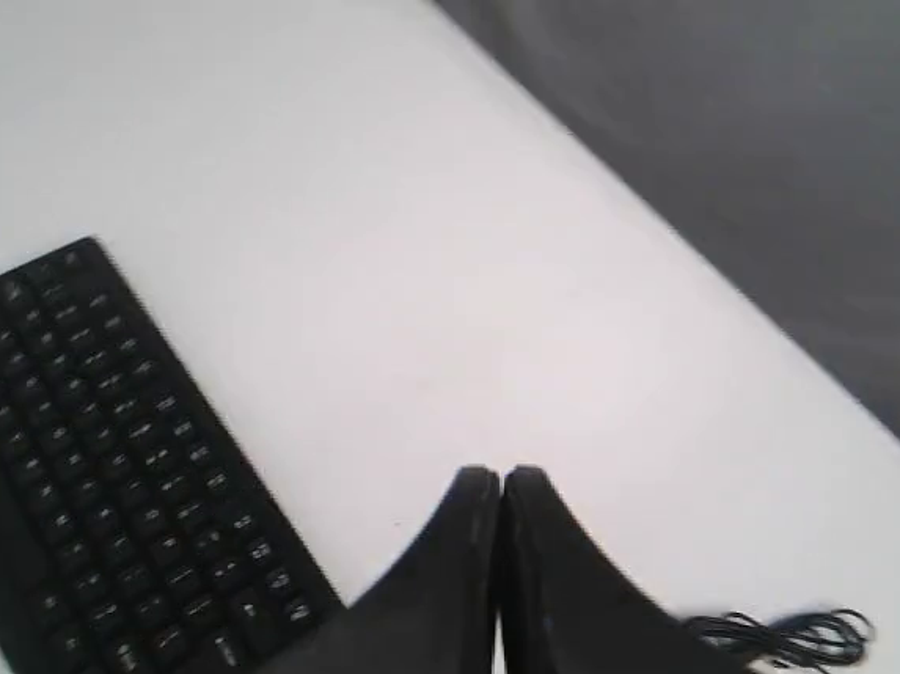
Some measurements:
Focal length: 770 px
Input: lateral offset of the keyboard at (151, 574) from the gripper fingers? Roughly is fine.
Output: Left 7in.
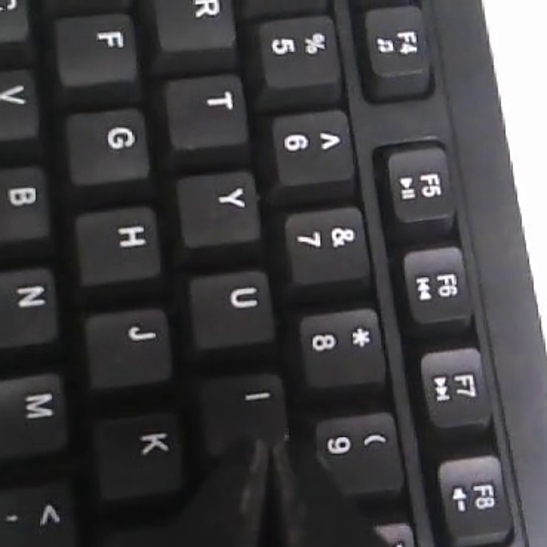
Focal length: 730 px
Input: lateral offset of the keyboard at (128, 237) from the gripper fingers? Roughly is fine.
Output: Left 1in.
